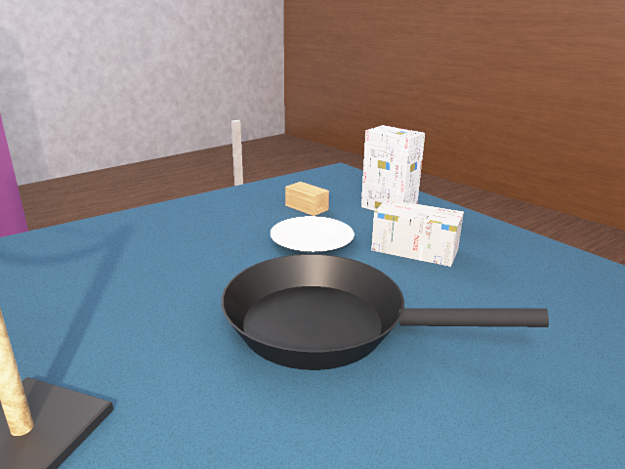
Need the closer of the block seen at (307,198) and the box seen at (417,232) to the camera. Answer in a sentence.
The box is closest.
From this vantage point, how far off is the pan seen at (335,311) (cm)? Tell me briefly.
70.8 cm.
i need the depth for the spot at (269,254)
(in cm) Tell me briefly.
Roughly 87.2 cm from the viewpoint.
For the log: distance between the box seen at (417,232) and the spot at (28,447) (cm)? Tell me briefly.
Estimated: 60.9 cm.
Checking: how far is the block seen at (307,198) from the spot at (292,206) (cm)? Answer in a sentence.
The distance is about 5.1 cm.
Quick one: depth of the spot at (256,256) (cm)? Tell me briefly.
Approximately 86.5 cm.
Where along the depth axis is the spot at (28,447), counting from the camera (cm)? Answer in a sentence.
I'd estimate 47.3 cm.
